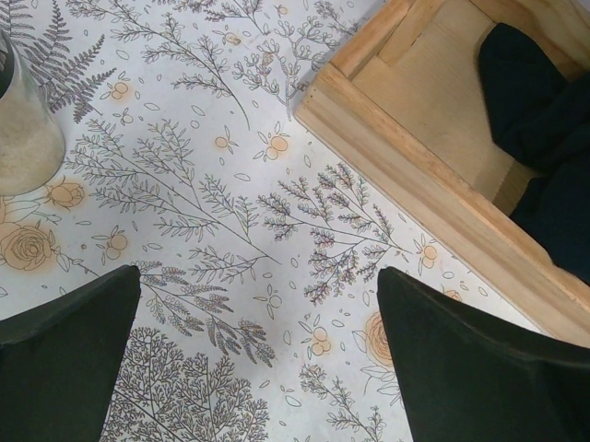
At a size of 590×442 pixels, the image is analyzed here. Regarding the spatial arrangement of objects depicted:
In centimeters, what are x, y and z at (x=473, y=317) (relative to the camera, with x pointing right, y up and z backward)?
(4.3, -2.3, -9.8)

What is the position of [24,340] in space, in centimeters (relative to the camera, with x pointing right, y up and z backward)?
(-5.5, -2.4, -7.6)

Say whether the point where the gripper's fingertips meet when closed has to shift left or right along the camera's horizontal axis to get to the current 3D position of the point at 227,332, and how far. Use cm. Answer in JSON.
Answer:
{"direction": "left", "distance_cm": 2.9}

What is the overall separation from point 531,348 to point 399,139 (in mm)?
197

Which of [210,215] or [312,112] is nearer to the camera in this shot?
[210,215]

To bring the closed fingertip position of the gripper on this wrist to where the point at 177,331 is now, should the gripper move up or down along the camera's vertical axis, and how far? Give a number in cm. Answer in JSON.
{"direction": "down", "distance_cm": 4.7}

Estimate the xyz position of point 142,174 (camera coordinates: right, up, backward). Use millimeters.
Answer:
(-101, 31, -255)

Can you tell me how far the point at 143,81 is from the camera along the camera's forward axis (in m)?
0.272

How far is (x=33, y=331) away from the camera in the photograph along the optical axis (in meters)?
0.080

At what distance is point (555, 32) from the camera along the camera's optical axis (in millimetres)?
363

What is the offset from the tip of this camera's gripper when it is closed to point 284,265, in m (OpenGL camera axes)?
(0.006, -0.009, -0.119)

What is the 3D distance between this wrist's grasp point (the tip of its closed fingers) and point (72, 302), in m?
0.066

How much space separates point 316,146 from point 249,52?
0.298ft

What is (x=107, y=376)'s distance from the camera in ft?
0.379

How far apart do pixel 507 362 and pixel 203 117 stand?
0.250 m

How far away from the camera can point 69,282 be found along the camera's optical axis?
0.224 meters

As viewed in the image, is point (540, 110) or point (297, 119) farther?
point (540, 110)

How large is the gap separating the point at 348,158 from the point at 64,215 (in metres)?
0.196

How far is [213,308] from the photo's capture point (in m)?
0.246

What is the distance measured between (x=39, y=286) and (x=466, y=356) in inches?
8.96

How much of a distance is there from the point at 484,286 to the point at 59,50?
1.152 feet

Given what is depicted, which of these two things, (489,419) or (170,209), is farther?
(170,209)

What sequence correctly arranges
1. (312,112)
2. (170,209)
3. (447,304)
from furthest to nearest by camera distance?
1. (312,112)
2. (170,209)
3. (447,304)

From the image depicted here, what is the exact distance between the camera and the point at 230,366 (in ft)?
0.786

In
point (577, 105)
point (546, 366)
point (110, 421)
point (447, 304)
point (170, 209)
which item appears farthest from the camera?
point (577, 105)

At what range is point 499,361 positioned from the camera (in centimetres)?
7.6

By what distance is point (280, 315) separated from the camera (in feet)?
0.844
